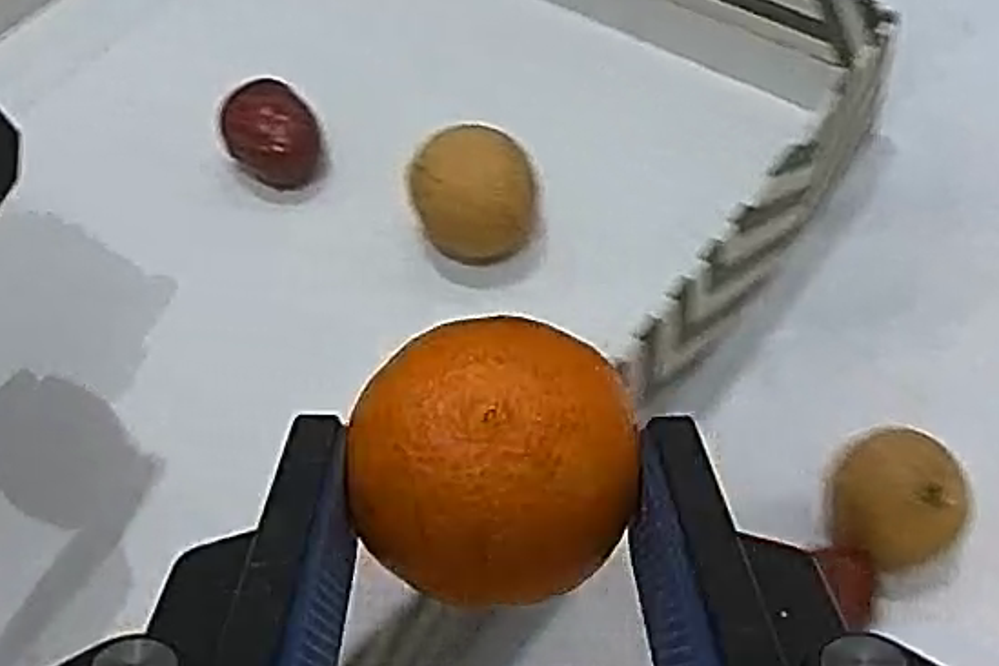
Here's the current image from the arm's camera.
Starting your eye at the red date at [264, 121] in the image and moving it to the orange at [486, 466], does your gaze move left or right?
right
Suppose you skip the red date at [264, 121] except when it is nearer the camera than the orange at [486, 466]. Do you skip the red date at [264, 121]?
yes
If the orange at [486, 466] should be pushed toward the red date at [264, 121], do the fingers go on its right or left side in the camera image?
right
